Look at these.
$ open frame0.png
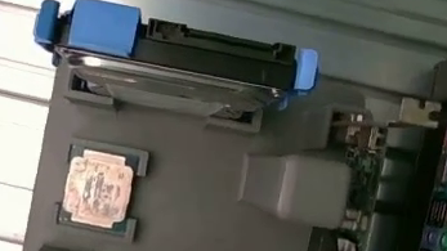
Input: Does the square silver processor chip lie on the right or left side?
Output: Left.
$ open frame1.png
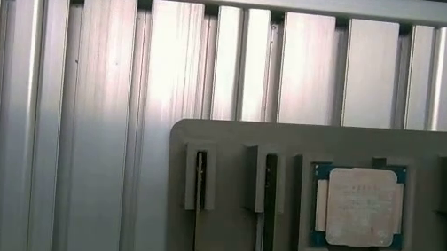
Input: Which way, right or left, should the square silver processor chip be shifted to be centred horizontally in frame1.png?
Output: Left.
